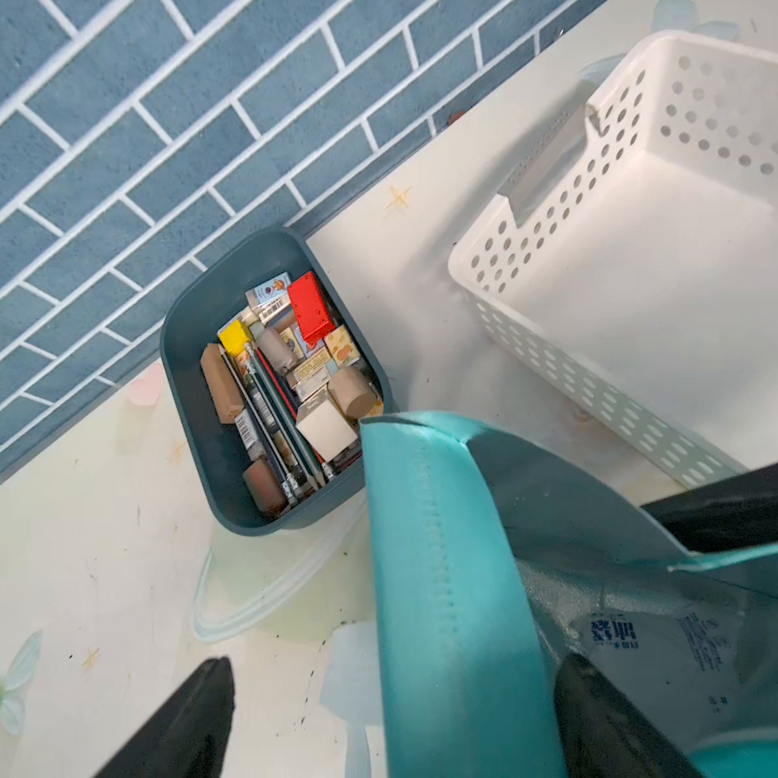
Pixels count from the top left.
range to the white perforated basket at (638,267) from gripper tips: 34.5 centimetres
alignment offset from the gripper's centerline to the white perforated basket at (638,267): Right: 19.0 centimetres, up: 3.2 centimetres
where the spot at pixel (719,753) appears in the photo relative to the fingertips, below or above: Below
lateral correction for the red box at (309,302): Left
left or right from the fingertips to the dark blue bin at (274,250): Left
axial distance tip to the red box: 33.7 centimetres
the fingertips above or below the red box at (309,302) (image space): Below
